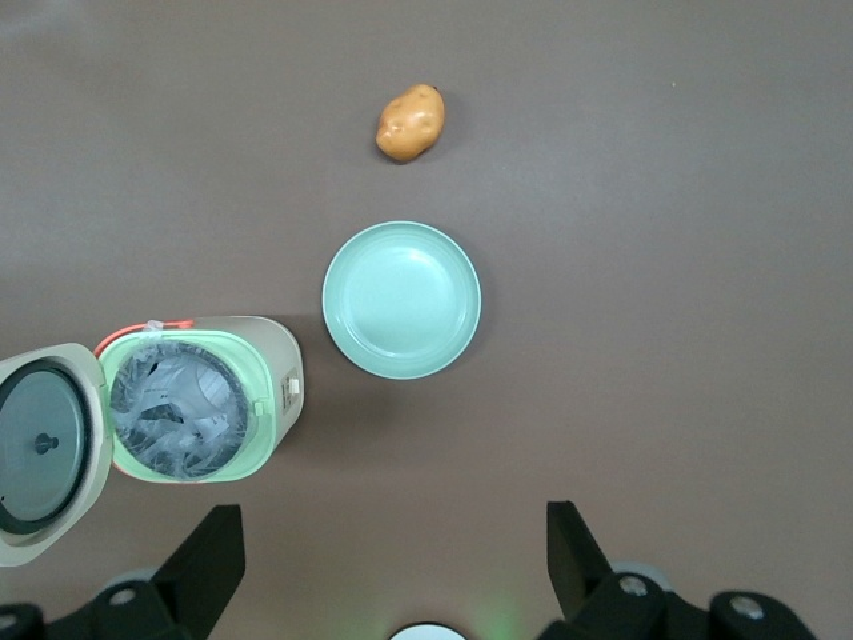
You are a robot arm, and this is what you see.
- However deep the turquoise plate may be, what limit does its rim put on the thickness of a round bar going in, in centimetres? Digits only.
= 18.3
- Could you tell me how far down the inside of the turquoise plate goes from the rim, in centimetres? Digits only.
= 1.6
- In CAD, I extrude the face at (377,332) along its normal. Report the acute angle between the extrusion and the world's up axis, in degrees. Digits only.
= 1
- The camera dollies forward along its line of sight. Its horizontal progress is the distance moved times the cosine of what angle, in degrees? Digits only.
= 81
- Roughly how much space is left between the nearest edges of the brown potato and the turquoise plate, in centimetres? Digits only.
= 7.2
